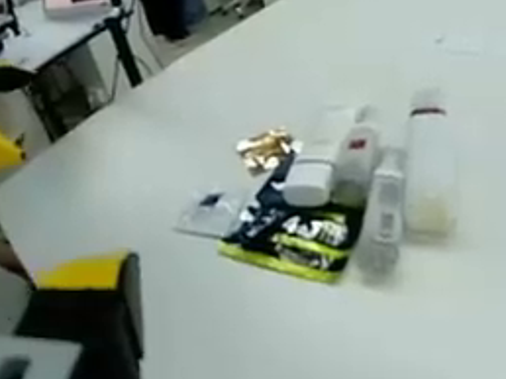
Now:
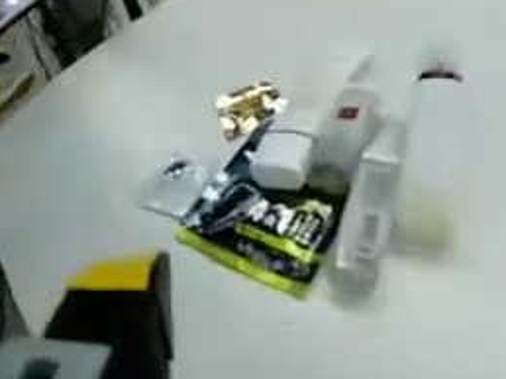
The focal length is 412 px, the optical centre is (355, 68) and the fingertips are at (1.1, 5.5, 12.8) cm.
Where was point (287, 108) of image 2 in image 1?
[304, 147]
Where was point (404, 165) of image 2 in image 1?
[408, 179]
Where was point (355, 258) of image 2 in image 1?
[379, 243]
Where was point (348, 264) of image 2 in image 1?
[372, 252]
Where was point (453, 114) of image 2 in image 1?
[445, 138]
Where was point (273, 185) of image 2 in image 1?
[302, 203]
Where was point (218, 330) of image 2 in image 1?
[263, 320]
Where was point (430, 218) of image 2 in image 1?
[433, 216]
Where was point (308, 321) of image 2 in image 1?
[340, 303]
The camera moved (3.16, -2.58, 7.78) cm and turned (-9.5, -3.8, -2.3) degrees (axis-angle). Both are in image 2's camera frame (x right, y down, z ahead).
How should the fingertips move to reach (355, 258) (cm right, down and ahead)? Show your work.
In image 1: (379, 243)
Lens distortion: large, but it has little effect on this depth
With the camera's turn undone = (379, 243) rotated by (9.5, 3.8, 2.3) degrees = (399, 169)
Parallax in y = 169 - 258 = -89 px
Pixels from centre = 169 - 68 = 101 px
Depth = (focal length * move down - pixels from centre * move ahead) / parallax = (412 * (-2.58) - 101 * 7.78) / (-89) = (-1062.96 - 785.78) / (-89) = -1848.74 / (-89) = 20.8 cm
Right of the camera ≈ 0.0 cm
Down from the camera ≈ 10.3 cm
Offset = (right, down, depth) - fingertips = (0.0, 10.3, 20.8) - (1.1, 5.5, 12.8) = (-1.1, 4.8, 8.0) cm
Would the fingertips close on that exact spot? no
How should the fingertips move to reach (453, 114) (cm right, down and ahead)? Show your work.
In image 1: (445, 138)
Lens distortion: small
With the camera's turn undone = (445, 138) rotated by (9.5, 3.8, 2.3) degrees = (471, 74)
Parallax in y = 74 - 114 = -40 px
Pixels from centre = 74 - 68 = 6 px
Depth = (focal length * move down - pixels from centre * move ahead) / parallax = (412 * (-2.58) - 6 * 7.78) / (-40) = (-1062.96 - 46.68) / (-40) = -1109.64 / (-40) = 27.7 cm
Right of the camera ≈ 6.8 cm
Down from the camera ≈ 3.1 cm
Offset = (right, down, depth) - fingertips = (6.8, 3.1, 27.7) - (1.1, 5.5, 12.8) = (5.7, -2.4, 14.9) cm
Would the fingertips close on that exact spot? no
